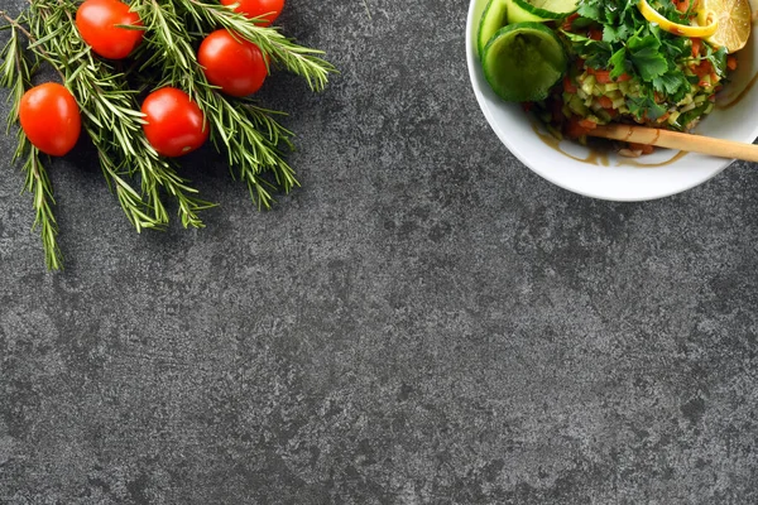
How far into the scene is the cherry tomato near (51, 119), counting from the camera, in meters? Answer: The depth is 0.602 m.
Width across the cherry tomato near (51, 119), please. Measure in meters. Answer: About 0.029 m.
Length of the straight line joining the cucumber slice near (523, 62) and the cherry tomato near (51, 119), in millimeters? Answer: Somewhere around 237 mm.
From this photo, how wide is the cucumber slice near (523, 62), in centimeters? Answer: Maybe 3.8 cm.
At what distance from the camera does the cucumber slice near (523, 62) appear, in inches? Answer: It's about 21.5 in away.
